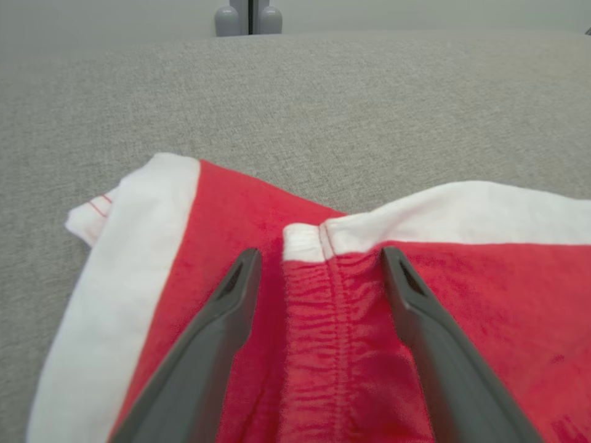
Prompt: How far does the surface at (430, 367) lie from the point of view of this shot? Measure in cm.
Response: around 6.3cm

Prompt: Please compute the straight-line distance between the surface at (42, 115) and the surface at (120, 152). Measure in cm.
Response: around 5.4cm

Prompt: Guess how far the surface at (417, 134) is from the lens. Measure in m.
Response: around 0.185m

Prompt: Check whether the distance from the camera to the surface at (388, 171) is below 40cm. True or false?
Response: true

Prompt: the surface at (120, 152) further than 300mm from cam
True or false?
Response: false

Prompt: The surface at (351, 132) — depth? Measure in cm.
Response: around 17.9cm

